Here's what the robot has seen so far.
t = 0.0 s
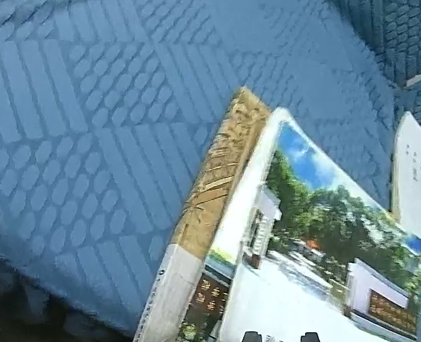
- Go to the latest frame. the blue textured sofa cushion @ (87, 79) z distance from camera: 24.6 cm
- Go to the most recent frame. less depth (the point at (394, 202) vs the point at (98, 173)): the point at (98, 173)
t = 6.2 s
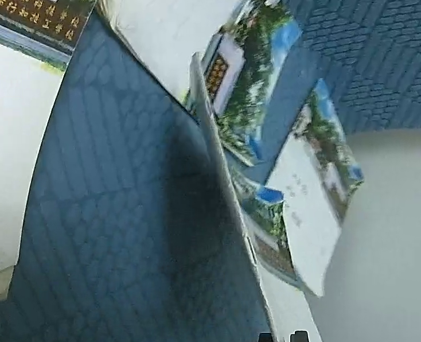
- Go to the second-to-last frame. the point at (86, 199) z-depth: 22.2 cm
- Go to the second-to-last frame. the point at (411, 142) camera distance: 44.8 cm
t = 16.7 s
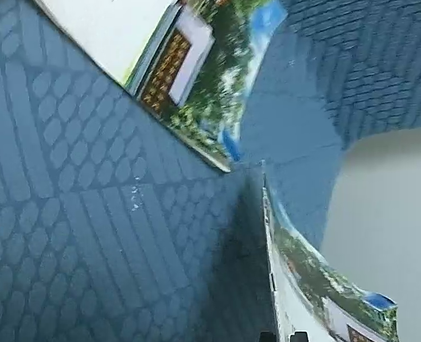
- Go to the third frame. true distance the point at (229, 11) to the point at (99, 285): 21.1 cm
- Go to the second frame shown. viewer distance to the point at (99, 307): 25.5 cm
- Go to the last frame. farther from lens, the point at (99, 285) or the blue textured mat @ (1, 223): the point at (99, 285)
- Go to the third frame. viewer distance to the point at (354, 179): 51.7 cm
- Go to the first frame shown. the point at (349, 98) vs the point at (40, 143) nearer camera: the point at (40, 143)
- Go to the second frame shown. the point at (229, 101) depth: 35.5 cm
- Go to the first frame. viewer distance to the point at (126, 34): 27.4 cm
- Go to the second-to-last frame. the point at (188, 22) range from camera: 31.3 cm
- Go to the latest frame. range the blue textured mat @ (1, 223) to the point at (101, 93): 8.4 cm
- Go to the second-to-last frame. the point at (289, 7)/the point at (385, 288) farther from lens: the point at (385, 288)
